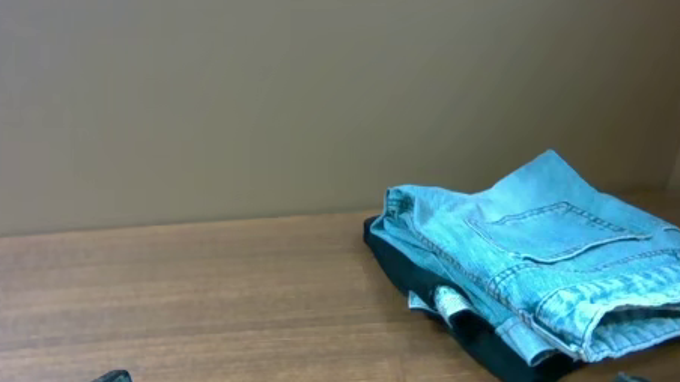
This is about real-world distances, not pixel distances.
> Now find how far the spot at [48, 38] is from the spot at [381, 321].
It comes to 442 millimetres.
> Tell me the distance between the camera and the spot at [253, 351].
Roughly 394 millimetres from the viewpoint.
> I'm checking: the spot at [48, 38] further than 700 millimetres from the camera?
no
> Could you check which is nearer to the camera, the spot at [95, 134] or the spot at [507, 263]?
Looks like the spot at [507, 263].
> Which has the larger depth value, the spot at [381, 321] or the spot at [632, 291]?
The spot at [381, 321] sits farther back.
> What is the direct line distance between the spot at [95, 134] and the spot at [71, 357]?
My estimate is 271 millimetres.
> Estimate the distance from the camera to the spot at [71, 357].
That's 404 millimetres.
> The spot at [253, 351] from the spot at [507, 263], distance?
212 millimetres
